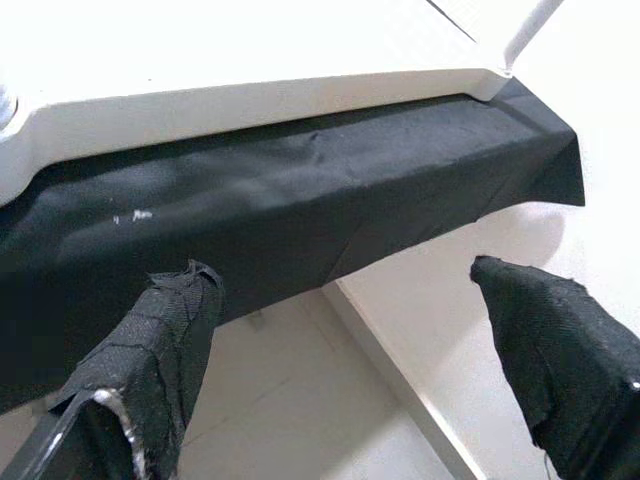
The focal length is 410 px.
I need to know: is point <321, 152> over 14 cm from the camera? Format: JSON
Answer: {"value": true}
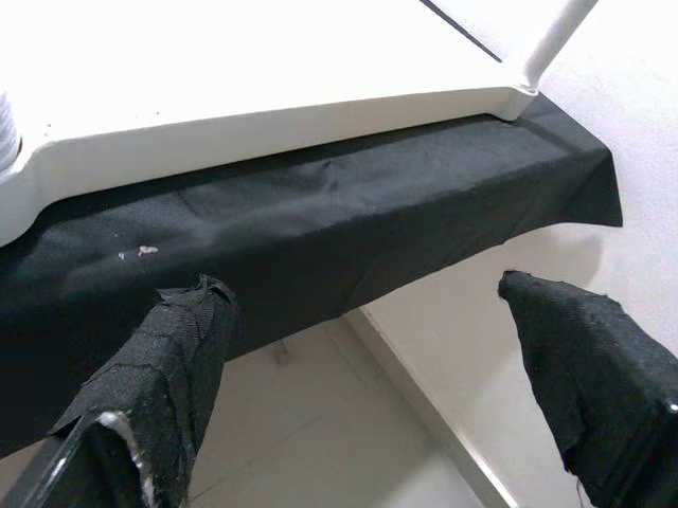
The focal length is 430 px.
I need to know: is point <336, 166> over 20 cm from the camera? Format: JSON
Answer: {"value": true}
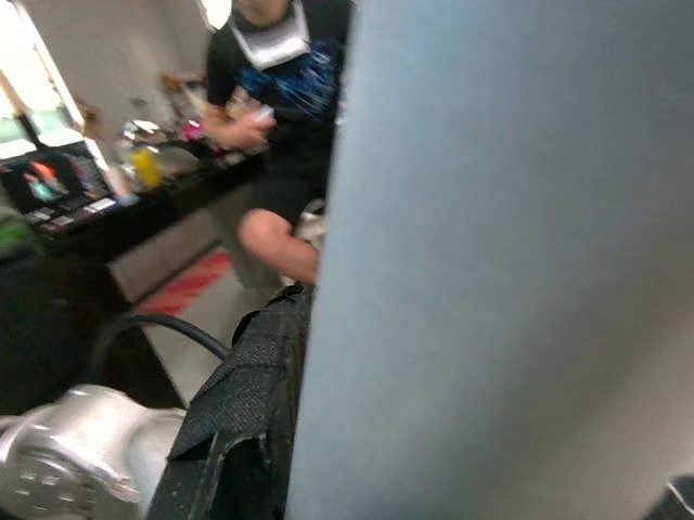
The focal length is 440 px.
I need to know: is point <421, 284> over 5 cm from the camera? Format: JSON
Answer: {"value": true}
